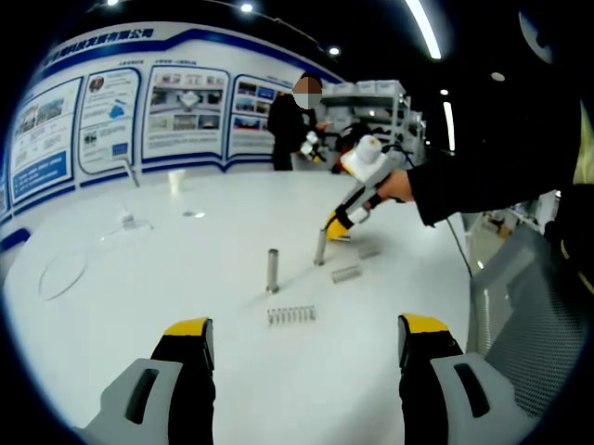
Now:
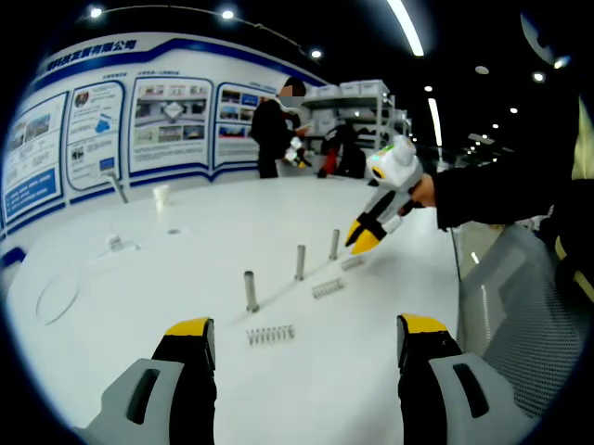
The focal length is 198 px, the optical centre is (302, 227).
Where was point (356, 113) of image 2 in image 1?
[372, 112]
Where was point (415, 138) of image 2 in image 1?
[428, 141]
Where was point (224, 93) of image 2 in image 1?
[240, 85]
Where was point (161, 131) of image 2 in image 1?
[176, 119]
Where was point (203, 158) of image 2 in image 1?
[217, 148]
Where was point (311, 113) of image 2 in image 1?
[327, 109]
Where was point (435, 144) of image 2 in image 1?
[448, 148]
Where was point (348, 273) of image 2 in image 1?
[365, 262]
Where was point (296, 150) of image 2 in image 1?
[312, 145]
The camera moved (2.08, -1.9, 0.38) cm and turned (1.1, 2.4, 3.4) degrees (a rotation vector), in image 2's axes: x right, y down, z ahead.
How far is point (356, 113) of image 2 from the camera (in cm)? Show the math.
Same point in image 1: (372, 112)
Lens distortion: too large to triangulate
Depth by eye: about 344.3 cm
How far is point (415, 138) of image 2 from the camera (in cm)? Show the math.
Same point in image 1: (428, 141)
Lens distortion: too large to triangulate
Depth by eye: about 419.0 cm
